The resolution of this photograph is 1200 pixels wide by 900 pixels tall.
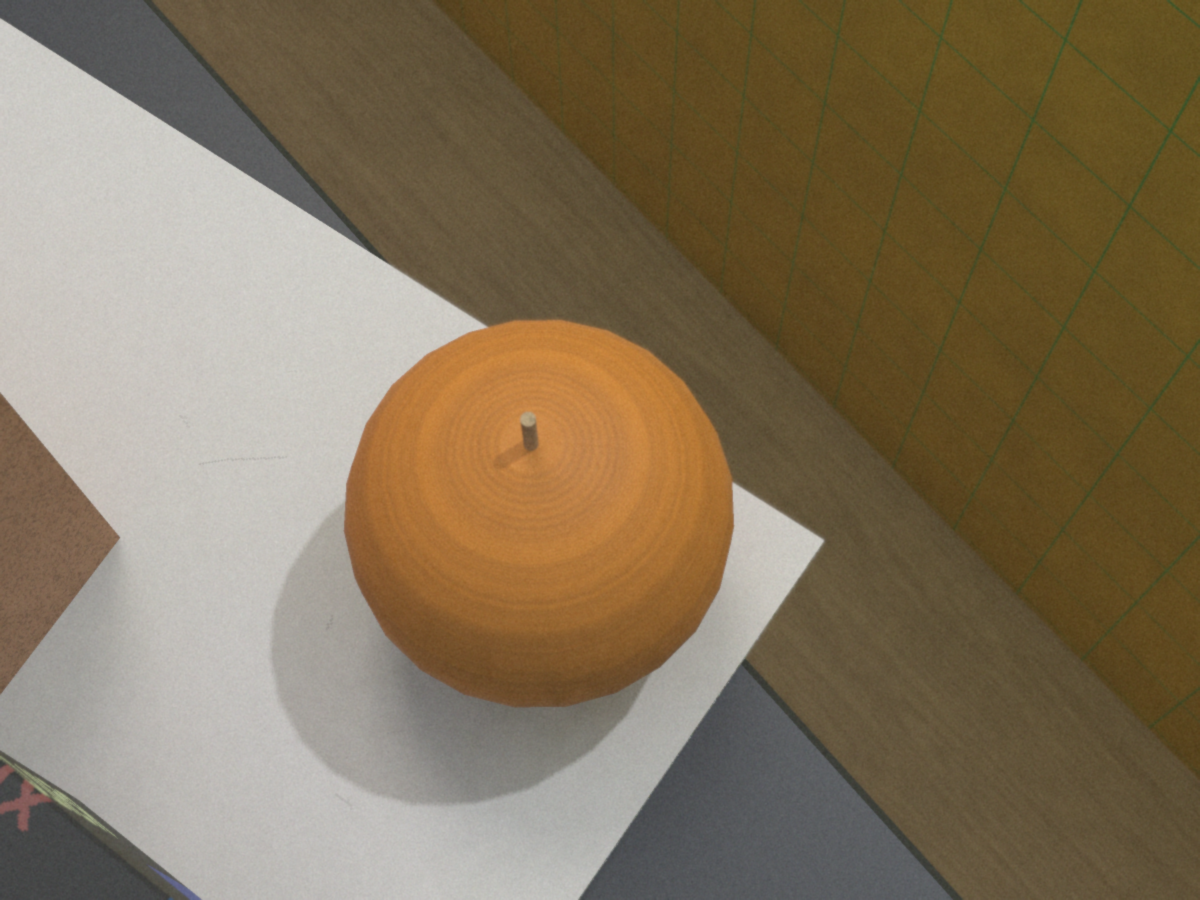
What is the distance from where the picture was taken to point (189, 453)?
0.342 meters

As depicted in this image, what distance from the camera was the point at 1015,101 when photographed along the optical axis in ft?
2.335

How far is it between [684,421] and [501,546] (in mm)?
40

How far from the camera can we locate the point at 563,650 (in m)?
0.275

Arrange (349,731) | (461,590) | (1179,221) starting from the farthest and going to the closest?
(1179,221) → (349,731) → (461,590)

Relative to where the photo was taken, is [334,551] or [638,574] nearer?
[638,574]

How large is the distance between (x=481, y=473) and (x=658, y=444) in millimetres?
30

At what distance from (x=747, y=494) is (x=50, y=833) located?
0.496 feet

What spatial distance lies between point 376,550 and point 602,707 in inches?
2.54

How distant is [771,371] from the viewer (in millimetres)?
1104

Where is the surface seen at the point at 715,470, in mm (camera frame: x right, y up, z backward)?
(20, -4, -288)

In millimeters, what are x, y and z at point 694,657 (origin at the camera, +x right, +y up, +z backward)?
(18, -40, -325)

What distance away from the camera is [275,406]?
0.346 meters

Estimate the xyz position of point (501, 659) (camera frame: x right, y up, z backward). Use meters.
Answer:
(-0.016, -0.035, -0.277)

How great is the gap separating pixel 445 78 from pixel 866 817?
0.958 meters

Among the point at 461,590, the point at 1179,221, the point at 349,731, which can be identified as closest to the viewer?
the point at 461,590

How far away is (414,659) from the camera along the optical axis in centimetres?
29.0

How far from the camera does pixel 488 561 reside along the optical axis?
26.9 centimetres

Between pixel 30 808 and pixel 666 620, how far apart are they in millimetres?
105

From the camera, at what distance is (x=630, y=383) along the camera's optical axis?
28.2cm

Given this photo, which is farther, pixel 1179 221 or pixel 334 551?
pixel 1179 221

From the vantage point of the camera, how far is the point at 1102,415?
2.687 ft

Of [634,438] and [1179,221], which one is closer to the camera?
[634,438]
